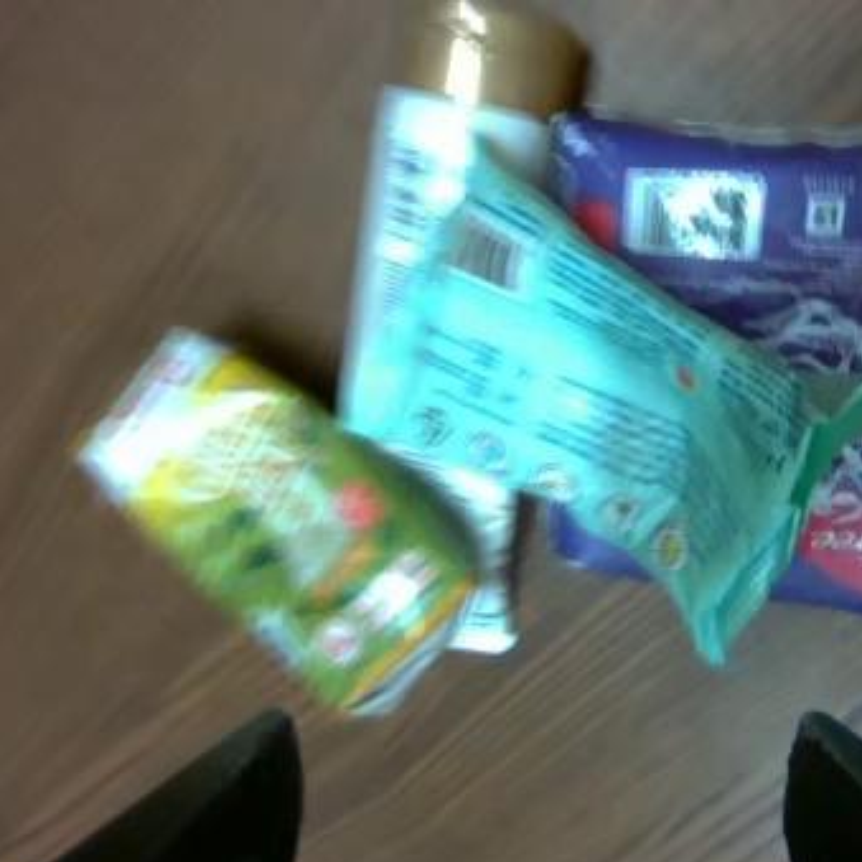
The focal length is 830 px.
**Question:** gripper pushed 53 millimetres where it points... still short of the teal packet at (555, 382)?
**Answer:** Yes.

